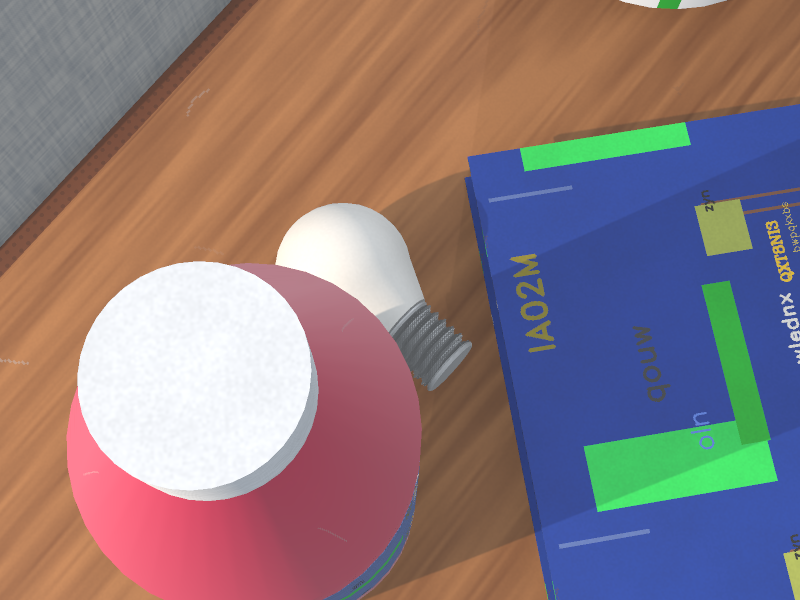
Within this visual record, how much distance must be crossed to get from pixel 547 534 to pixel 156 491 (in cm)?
13.9

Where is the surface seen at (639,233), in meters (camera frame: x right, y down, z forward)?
(0.063, -0.018, 0.299)

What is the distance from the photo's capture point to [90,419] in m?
0.14

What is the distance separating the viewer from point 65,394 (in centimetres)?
30.4

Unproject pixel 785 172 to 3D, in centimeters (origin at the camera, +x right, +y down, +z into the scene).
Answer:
(10.4, -3.4, 30.4)

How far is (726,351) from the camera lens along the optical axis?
11.43 inches

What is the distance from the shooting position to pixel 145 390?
14.4 centimetres

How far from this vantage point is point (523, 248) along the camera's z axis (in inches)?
11.73

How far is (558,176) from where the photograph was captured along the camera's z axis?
0.30m

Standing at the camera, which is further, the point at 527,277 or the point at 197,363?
the point at 527,277

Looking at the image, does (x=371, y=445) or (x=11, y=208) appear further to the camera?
(x=11, y=208)

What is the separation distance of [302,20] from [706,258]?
13.6 cm

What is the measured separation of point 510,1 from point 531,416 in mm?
128

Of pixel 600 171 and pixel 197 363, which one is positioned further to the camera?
pixel 600 171

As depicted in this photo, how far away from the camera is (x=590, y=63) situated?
1.083ft

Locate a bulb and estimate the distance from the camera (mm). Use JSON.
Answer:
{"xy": [376, 280], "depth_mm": 279}

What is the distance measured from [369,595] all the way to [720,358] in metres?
0.11

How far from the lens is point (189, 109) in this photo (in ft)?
1.07
